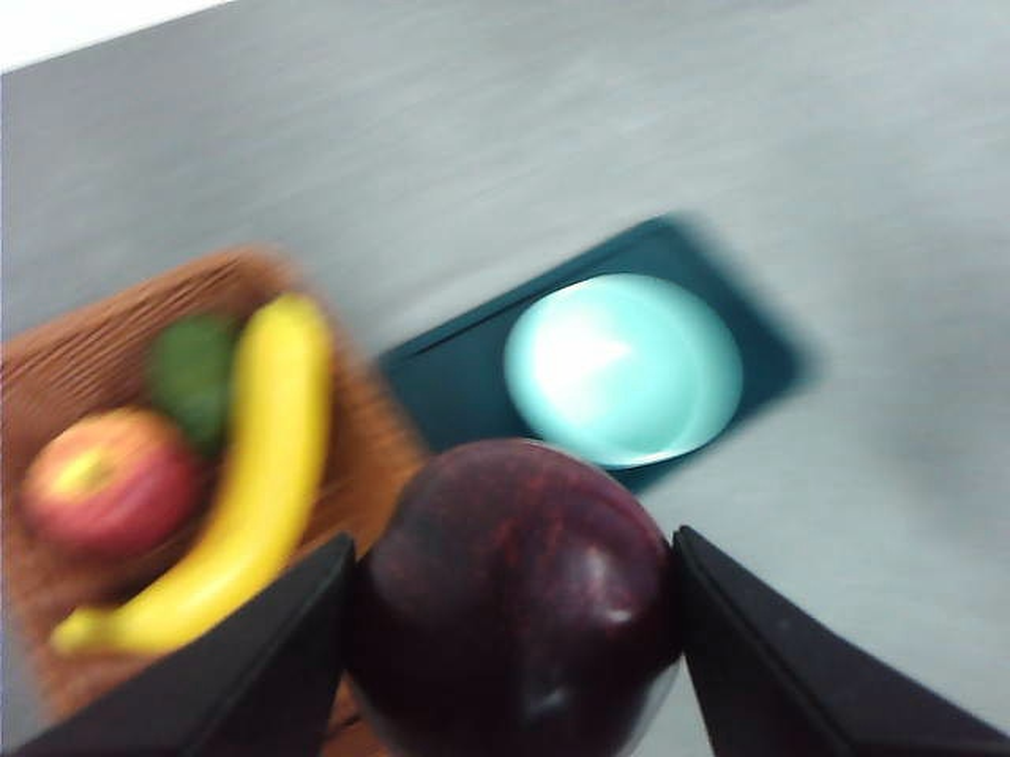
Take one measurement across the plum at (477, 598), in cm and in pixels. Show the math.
Physical span ≈ 4.9 cm
Opposite edges: (352, 598), (673, 598)
Apparent span = 673 - 352 = 321 px
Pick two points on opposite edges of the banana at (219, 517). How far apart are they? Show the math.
Physical span ≈ 17.7 cm
Opposite edges: (135, 652), (331, 341)
Apparent span = sqrt((331 - 135)^2 + (652 - 341)^2) = 368 px
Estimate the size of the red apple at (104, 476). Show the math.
Physical span ≈ 7.0 cm
Opposite edges: (66, 429), (157, 542)
Apparent span = sqrt((157 - 66)^2 + (542 - 429)^2) = 145 px
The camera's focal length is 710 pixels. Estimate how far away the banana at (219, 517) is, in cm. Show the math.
Depth = focal length * physical span / apparent span = 710 * 17.7 / 368 = 34.1 cm
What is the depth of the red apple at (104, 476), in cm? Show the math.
Depth = focal length * physical span / apparent span = 710 * 7.0 / 145 = 34.3 cm
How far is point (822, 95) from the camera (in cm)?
62.3
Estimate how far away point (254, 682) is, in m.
0.082
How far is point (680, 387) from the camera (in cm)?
47.5
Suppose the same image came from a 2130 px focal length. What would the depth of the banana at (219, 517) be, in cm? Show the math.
Depth = focal length * physical span / apparent span = 2130 * 17.7 / 368 = 102.4 cm
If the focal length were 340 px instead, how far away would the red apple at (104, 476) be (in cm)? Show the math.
Depth = focal length * physical span / apparent span = 340 * 7.0 / 145 = 16.4 cm
